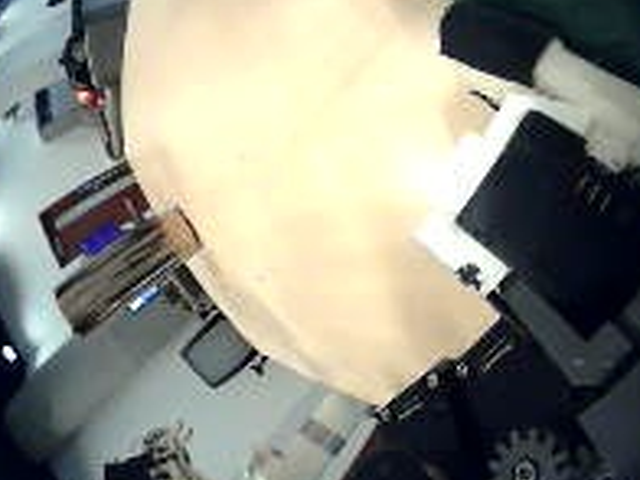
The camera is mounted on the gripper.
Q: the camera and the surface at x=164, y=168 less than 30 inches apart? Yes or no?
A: Yes.
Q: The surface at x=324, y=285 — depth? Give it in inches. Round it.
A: Approx. 9 inches.
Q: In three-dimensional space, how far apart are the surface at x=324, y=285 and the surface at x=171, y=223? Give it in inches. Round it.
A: Approx. 13 inches.
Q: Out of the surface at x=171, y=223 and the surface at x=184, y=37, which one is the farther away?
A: The surface at x=171, y=223.
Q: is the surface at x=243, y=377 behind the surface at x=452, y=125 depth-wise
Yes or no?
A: Yes.
